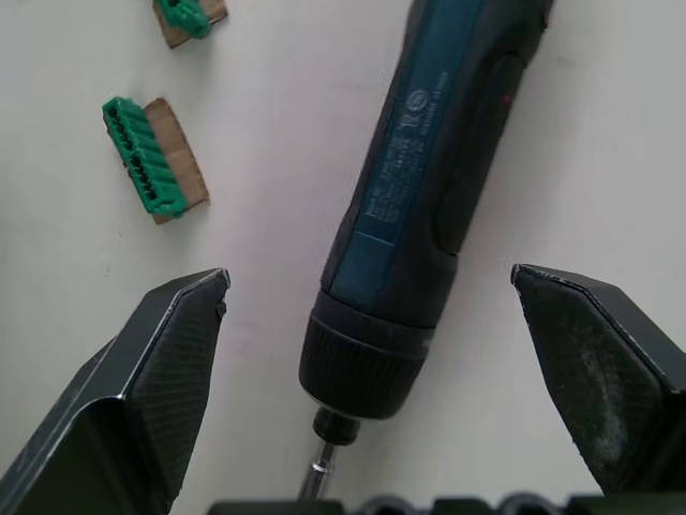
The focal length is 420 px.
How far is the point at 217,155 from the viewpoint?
0.153 m

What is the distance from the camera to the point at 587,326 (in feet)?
0.240

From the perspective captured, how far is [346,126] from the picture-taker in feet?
0.461

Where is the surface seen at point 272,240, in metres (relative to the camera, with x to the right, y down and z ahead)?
(-0.025, -0.005, 0.150)

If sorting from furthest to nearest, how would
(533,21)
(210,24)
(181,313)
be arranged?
(210,24), (533,21), (181,313)

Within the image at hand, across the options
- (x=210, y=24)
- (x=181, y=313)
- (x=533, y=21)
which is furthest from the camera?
(x=210, y=24)

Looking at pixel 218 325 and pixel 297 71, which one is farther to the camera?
pixel 297 71

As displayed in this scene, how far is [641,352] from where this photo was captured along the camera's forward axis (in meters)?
0.062

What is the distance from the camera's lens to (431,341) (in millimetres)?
136

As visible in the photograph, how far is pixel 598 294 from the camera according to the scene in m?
0.075

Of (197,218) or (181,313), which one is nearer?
(181,313)

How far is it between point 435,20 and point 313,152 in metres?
0.055

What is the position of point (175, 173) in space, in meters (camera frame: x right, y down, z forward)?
(-0.062, -0.030, 0.155)

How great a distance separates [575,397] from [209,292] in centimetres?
7.7

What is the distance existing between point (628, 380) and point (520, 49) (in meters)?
0.089

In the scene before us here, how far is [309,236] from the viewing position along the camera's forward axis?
147 millimetres

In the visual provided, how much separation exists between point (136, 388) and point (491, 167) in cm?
11.4

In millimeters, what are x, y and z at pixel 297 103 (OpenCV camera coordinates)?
(-16, -52, 145)

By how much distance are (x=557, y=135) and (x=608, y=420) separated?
0.086m

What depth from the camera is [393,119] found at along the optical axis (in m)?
0.117

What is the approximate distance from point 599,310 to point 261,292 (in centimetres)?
10.9

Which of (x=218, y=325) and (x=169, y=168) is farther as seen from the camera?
(x=169, y=168)

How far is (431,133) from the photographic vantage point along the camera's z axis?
11.3cm
